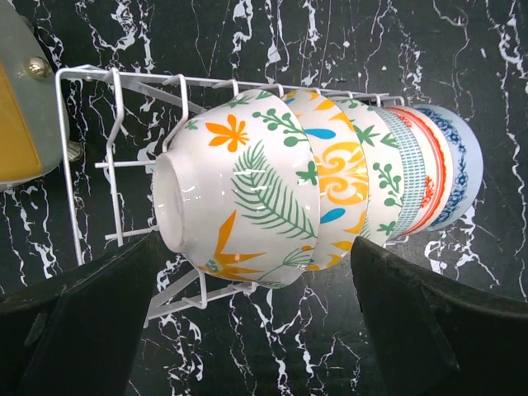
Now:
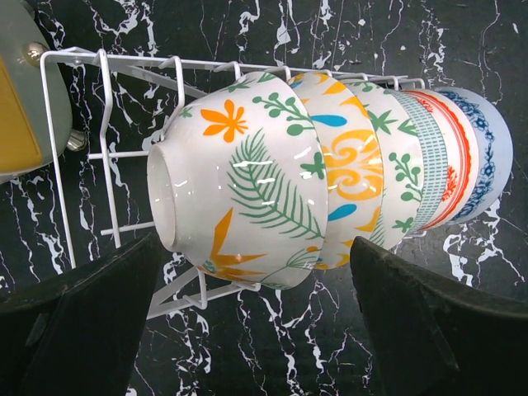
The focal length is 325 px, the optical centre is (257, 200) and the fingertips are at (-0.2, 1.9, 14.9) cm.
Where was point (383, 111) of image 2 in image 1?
[367, 126]
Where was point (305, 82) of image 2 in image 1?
[297, 99]
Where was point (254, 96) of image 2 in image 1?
[254, 112]
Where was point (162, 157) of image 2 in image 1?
[170, 165]
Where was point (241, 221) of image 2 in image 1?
[243, 222]
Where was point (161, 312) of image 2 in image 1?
[160, 313]
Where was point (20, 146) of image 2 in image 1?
[20, 156]
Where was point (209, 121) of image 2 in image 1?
[214, 133]
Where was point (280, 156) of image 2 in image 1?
[278, 164]
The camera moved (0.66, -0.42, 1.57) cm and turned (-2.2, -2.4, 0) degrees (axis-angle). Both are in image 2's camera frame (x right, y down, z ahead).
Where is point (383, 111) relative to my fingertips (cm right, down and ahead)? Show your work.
Match in image 1: (367, 126)
Lens distortion: small
Corrected for the turn = (367, 126) rotated by (2.2, 2.4, 0) degrees = (384, 112)
Parallax in x = 384 − 383 = 1 px, too small to triangulate
Depth by eye ≈ 17.6 cm
Right of the camera = (x − centre x) × depth / focal length = (383 − 257) × 17.6 / 325 = 6.8 cm
Down from the camera = (y − centre y) × depth / focal length = (111 − 200) × 17.6 / 325 = -4.8 cm
From the fingertips = (right, down, depth) − fingertips = (6.8, -4.8, 17.6) − (-0.2, 1.9, 14.9) = (7.0, -6.7, 2.7) cm
Between the fingers? no
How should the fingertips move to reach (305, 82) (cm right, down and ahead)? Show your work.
Match in image 1: (297, 99)
Lens distortion: small
Corrected for the turn = (297, 99) rotated by (2.2, 2.4, 0) degrees = (312, 84)
Parallax in x = 312 − 305 = 7 px, too small to triangulate
Depth by eye ≈ 17.4 cm
Right of the camera = (x − centre x) × depth / focal length = (305 − 257) × 17.4 / 325 = 2.6 cm
Down from the camera = (y − centre y) × depth / focal length = (82 − 200) × 17.4 / 325 = -6.3 cm
From the fingertips = (right, down, depth) − fingertips = (2.6, -6.3, 17.4) − (-0.2, 1.9, 14.9) = (2.8, -8.2, 2.5) cm
Between the fingers? no
